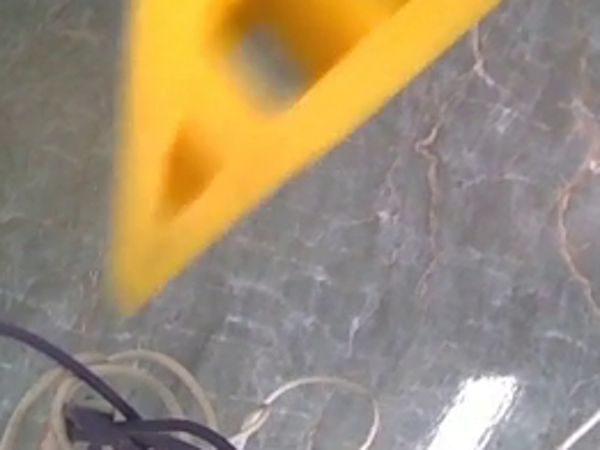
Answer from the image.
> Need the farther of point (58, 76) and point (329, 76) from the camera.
point (58, 76)
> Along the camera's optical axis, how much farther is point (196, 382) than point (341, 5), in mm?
233 mm
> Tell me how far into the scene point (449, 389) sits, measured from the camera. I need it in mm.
330 mm
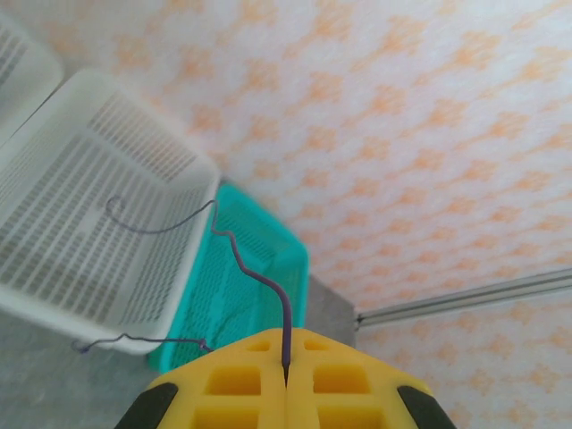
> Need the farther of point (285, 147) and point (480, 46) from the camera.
point (285, 147)
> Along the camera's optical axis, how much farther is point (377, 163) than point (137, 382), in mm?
108 mm
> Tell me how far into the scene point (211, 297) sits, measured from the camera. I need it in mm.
653 mm
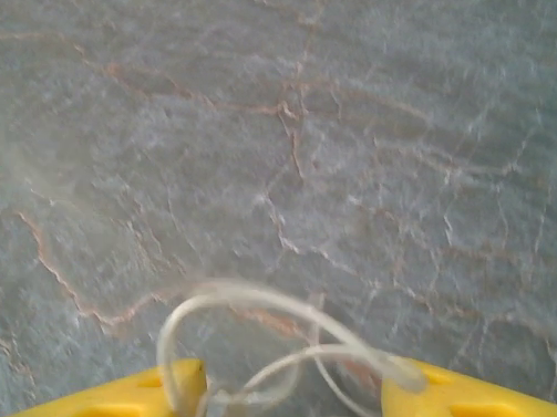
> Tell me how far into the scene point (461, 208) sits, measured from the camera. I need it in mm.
158 mm
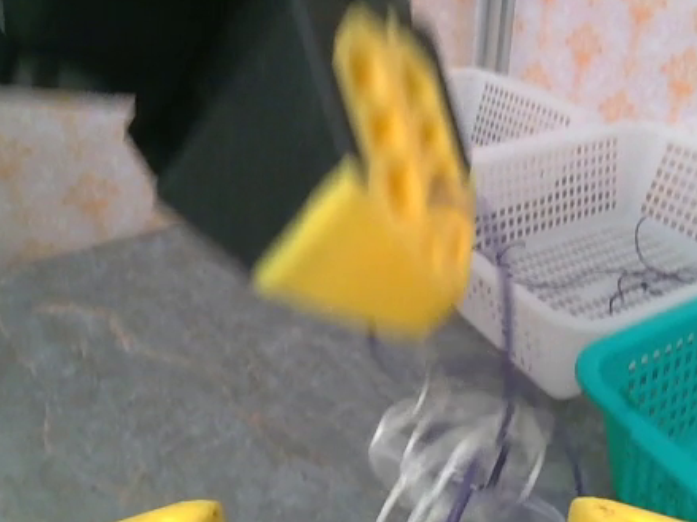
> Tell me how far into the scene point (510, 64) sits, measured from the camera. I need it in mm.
860 mm
